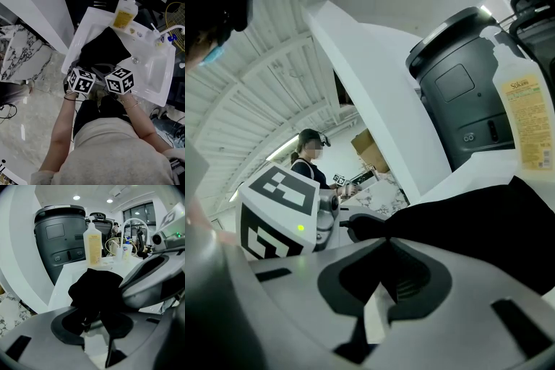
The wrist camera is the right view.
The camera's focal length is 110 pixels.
How much farther off is the point at (374, 154) than the point at (399, 170) in inches?
Answer:
43.4
I want to know how far the point at (347, 172) is from the point at (395, 202). [inches]
Answer:
122.3
Need depth of the point at (374, 102) from the camera. [inches]
Answer:
15.8
At what distance from the camera does the point at (395, 202) appear in inches?
Answer:
31.5
